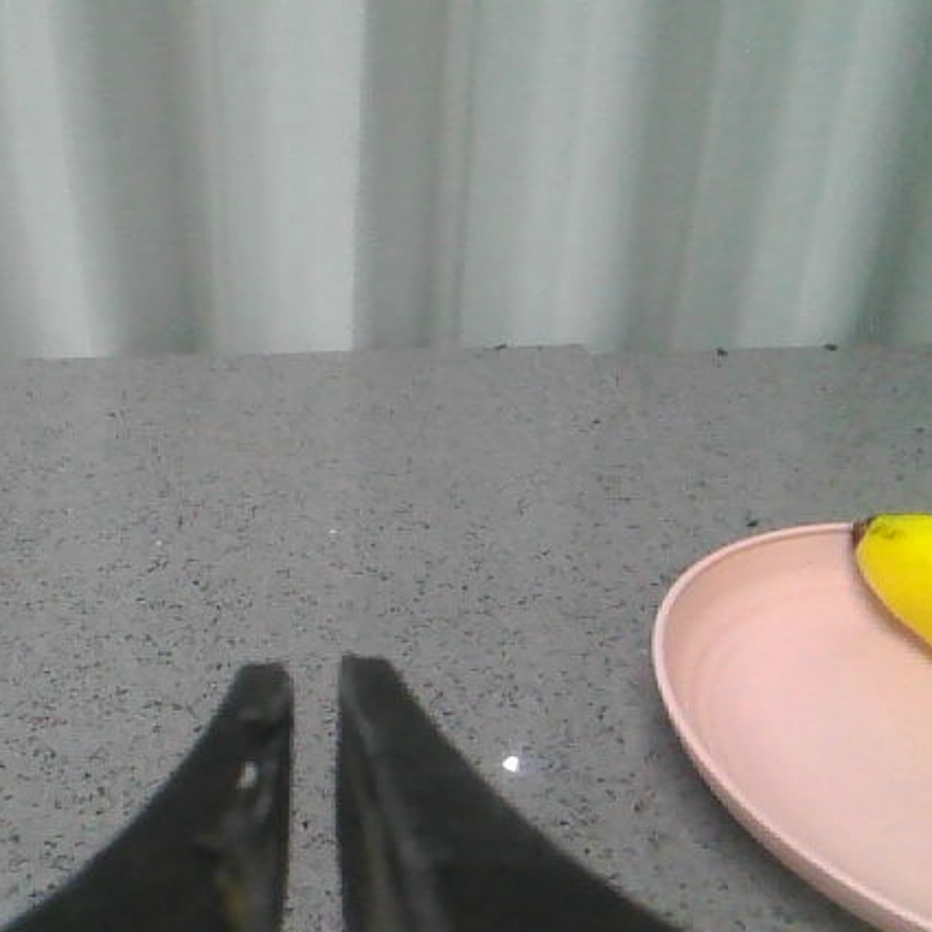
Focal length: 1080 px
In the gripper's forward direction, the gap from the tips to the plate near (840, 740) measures 7.6 inches.
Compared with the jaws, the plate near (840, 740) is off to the right.
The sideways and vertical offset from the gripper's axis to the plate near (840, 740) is 6.7 inches right and 4.9 inches down.
